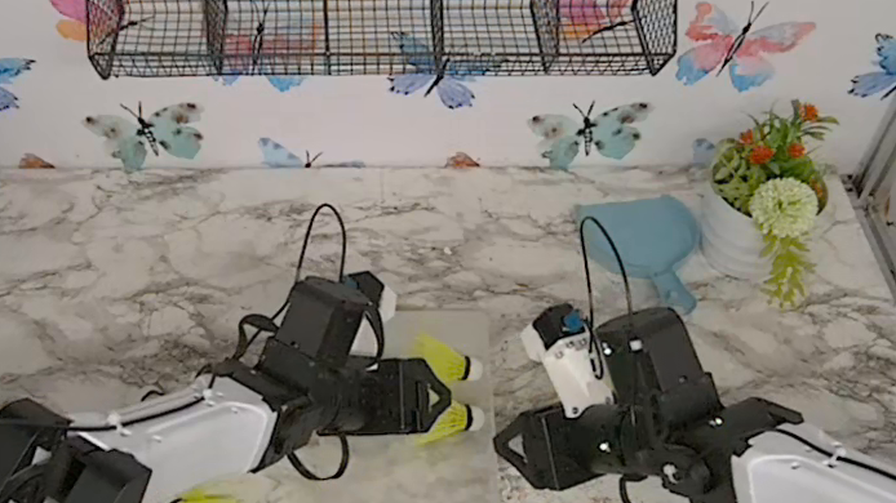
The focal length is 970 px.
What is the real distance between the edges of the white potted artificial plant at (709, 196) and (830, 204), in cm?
12.0
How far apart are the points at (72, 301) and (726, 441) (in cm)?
75.2
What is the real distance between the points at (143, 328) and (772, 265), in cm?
68.7
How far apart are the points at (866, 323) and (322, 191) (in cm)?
65.5
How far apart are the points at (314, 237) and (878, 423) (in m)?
0.65
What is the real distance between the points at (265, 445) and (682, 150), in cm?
77.7
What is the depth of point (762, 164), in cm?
104.5
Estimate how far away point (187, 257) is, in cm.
116.7
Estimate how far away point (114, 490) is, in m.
0.50
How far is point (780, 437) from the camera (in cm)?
60.8
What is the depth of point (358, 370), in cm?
84.2
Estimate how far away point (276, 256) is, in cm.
116.6
